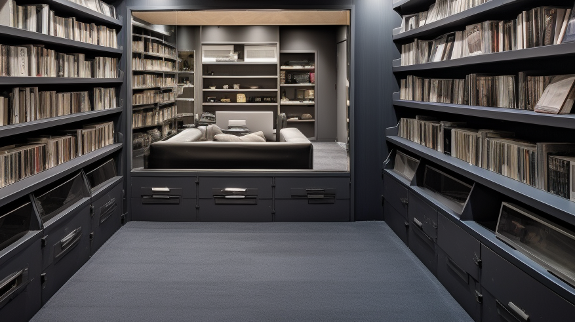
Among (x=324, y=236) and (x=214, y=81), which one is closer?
(x=324, y=236)

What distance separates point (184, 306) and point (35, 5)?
2.20 meters

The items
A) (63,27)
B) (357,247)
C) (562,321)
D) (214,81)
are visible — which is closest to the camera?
(562,321)

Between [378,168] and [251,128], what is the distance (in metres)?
3.61

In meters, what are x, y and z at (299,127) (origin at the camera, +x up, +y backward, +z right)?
(0.74, -9.94, 0.24)

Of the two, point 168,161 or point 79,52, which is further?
point 168,161

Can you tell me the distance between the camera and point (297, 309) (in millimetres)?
2855

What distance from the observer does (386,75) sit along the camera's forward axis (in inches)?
185

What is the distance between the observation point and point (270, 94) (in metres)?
9.70

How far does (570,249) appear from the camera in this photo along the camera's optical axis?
207 centimetres

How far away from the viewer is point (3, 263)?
2.30 metres

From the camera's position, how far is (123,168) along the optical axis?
4.65 metres

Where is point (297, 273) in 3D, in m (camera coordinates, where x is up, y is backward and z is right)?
(-0.81, -3.44, 0.07)

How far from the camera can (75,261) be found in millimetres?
3283

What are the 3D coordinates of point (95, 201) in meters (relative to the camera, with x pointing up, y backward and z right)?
(-0.33, -3.71, -1.58)

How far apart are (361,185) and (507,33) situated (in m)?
2.50

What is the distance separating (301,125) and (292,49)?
5.37ft

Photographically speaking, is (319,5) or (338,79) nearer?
(319,5)

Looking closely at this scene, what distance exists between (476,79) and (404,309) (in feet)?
4.91

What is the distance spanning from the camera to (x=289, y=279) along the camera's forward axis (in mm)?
3314

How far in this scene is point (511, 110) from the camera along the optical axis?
8.35 ft

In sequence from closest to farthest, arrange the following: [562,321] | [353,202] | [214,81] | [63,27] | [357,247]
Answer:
[562,321] → [63,27] → [357,247] → [353,202] → [214,81]

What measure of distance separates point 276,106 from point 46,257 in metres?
7.27
